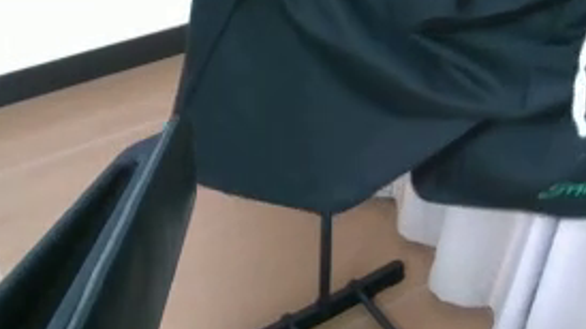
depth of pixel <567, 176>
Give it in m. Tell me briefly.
Pixel <567, 176> appears at a camera distance of 0.68m.
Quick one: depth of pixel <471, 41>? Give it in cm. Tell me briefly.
Along the camera's viewing axis, pixel <471, 41> is 58cm out.
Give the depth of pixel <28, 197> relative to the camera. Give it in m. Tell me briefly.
The camera is separated from pixel <28, 197> by 1.64m.
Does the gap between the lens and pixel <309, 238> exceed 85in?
No
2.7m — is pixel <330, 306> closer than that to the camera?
Yes
